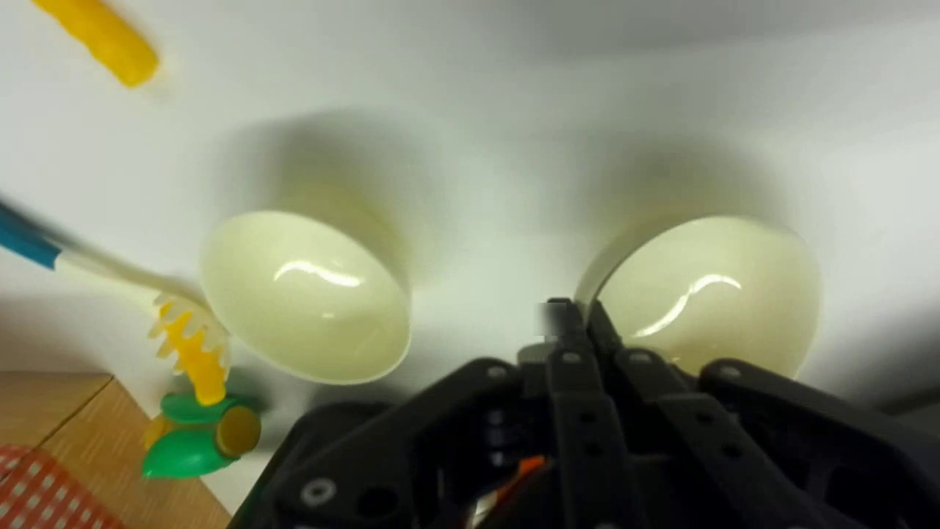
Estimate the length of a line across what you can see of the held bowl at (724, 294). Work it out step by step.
Real size ≈ 7.7 cm
Edge pixels: (576, 291), (820, 297)
Apparent size = √((820 - 576)² + (297 - 291)²) = 244 px
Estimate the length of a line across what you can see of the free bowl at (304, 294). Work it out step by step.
Real size ≈ 8.7 cm
Edge pixels: (215, 233), (399, 363)
Apparent size = √((399 - 215)² + (363 - 233)²) = 225 px
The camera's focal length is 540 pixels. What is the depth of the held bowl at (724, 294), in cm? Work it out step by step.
Distance = focal length × real size / apparent size = 540 × 7.7 / 244 = 17.0 cm
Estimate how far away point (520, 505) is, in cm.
8.6
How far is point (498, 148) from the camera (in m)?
0.183
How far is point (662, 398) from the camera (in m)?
0.105
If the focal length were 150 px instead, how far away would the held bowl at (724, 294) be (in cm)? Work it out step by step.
Distance = focal length × real size / apparent size = 150 × 7.7 / 244 = 4.7 cm
